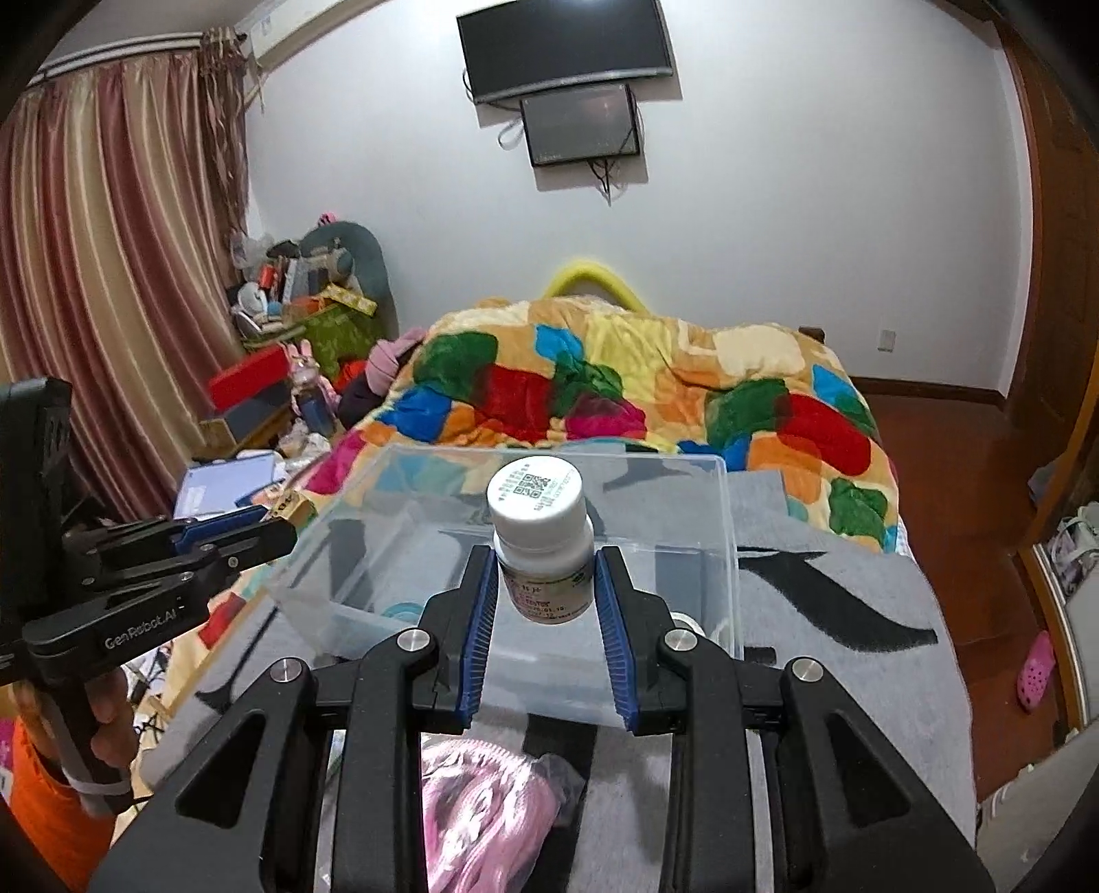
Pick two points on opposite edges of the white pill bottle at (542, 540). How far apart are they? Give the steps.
Physical span ≈ 2.6 cm
Edge pixels: (494, 548), (593, 533)
Apparent span = √((593 − 494)² + (548 − 533)²) = 100 px
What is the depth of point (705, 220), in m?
1.300
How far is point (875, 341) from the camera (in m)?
1.342
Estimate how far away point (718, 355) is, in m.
0.712
